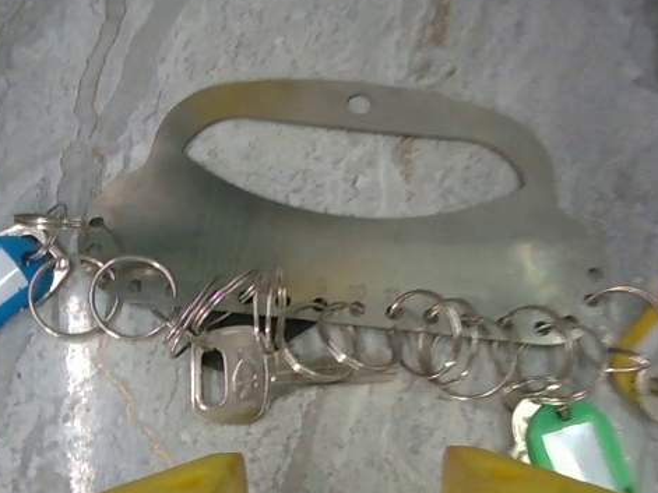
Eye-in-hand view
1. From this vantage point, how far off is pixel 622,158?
About 17.2 centimetres
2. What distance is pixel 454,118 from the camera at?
About 17.7 centimetres
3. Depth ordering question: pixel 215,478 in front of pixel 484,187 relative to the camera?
Yep
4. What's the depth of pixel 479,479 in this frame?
About 7.5 centimetres
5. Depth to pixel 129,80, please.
About 18.2 centimetres
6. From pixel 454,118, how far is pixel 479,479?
About 12.8 centimetres
